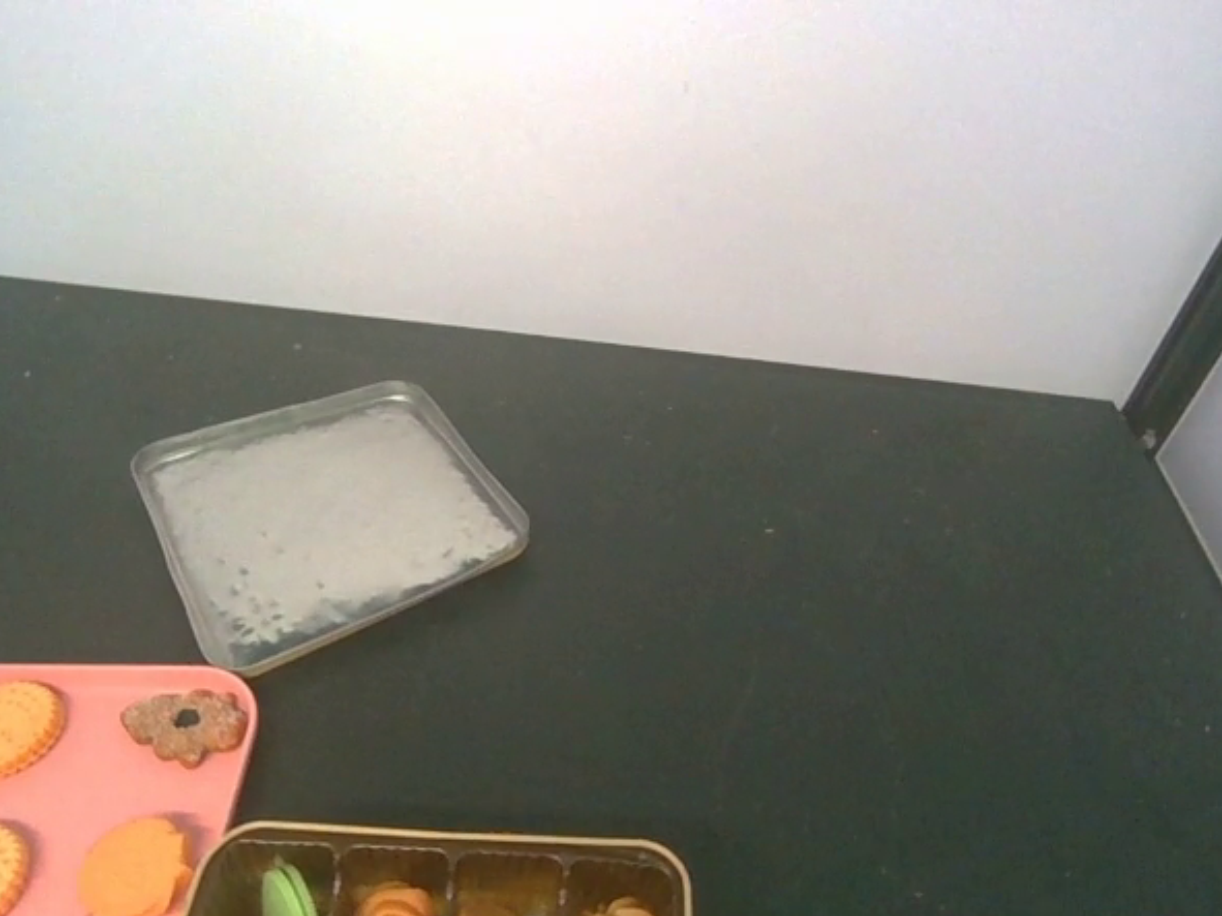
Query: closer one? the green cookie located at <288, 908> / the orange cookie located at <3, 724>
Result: green cookie
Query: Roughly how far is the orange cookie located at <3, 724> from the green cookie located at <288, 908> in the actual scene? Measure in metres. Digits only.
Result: 0.183
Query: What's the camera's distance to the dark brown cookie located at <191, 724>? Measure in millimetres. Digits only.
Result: 412
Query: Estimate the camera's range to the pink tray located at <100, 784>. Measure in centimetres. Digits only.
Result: 39.2
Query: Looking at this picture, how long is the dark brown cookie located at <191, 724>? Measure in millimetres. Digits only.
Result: 51
